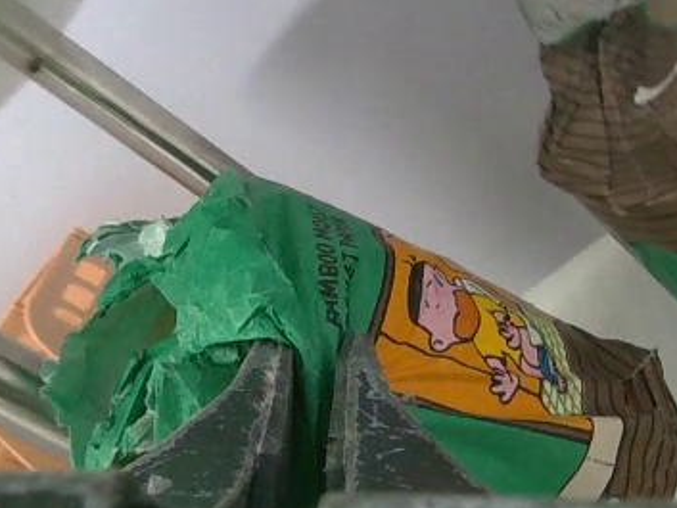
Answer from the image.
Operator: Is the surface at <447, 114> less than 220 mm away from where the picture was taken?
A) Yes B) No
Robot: B) No
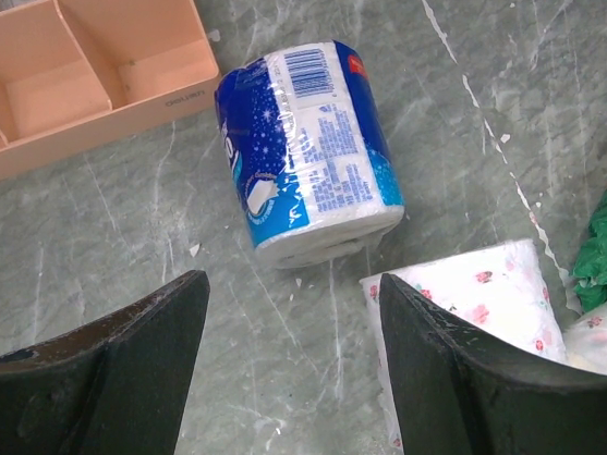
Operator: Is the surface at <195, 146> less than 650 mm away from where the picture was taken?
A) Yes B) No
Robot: A) Yes
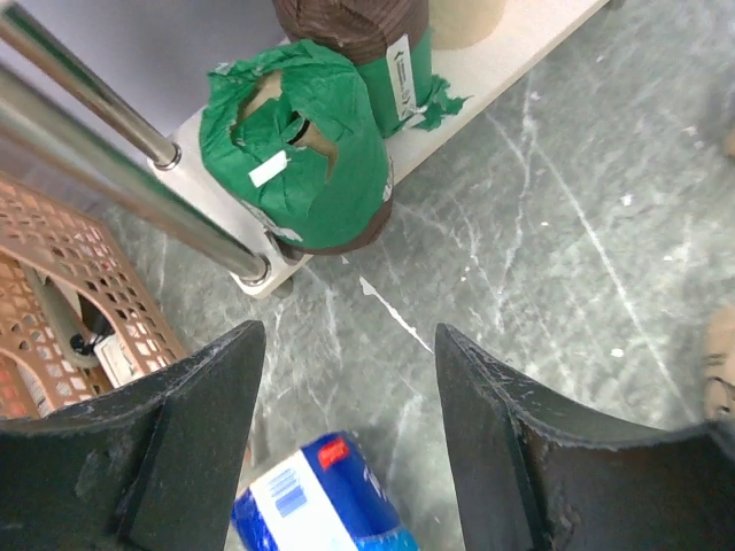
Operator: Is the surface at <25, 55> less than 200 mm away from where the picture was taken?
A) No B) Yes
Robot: A) No
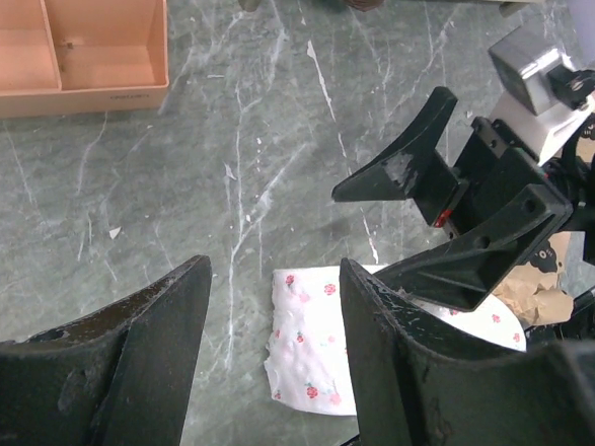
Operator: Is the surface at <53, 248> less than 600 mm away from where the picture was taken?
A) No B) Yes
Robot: B) Yes
